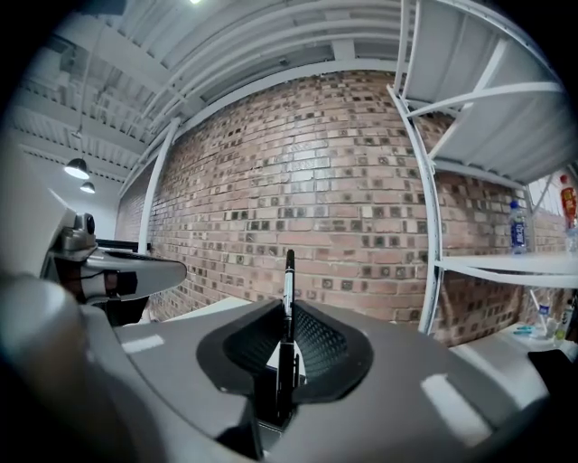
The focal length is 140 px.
the spot at pixel column 311, row 134 z-depth = 66.8 centimeters.
the spot at pixel column 317, row 126 camera range = 66.4 centimeters.
the spot at pixel column 247, row 276 range from camera = 67.7 centimeters.
direct distance the spot at pixel column 317, row 268–the spot at pixel column 247, row 276 = 36.7 centimeters.
Euclidean the spot at pixel column 311, row 134–the spot at pixel column 317, row 126 = 7.1 centimeters.
the spot at pixel column 349, row 118 z distance from camera = 60.9 centimeters.
